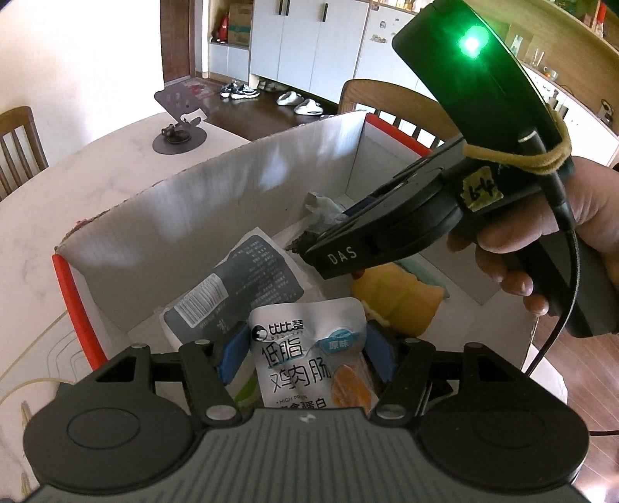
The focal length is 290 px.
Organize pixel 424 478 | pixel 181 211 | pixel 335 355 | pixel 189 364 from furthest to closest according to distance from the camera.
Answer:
pixel 181 211 > pixel 335 355 > pixel 189 364 > pixel 424 478

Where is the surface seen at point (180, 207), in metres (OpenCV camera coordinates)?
(-0.083, -0.033, 0.175)

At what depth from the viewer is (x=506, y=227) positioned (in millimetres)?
99

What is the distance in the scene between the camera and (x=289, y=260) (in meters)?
0.210

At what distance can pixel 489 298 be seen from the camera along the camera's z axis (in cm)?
25.2

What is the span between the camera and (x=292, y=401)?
12.8 centimetres

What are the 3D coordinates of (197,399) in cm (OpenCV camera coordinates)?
(-2.8, 3.6, 6.4)

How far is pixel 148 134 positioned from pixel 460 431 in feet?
1.641

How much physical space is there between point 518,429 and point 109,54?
125.2 centimetres

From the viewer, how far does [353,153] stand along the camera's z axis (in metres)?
0.287

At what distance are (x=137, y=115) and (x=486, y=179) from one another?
1284 mm

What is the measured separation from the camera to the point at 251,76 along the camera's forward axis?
2.159m

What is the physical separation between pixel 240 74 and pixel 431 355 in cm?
281.2

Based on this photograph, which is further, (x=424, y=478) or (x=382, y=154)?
(x=382, y=154)

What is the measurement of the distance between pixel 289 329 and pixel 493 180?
0.113 meters

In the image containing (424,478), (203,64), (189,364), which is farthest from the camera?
(203,64)

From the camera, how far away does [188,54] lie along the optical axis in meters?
2.233

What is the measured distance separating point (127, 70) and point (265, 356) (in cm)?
119.6

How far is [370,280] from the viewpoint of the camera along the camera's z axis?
0.224 meters

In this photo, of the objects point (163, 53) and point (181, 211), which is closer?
point (181, 211)

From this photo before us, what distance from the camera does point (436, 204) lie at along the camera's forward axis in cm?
10.4

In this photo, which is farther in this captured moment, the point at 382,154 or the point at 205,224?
the point at 382,154

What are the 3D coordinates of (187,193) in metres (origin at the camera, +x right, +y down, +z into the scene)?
(-0.077, -0.042, 0.173)
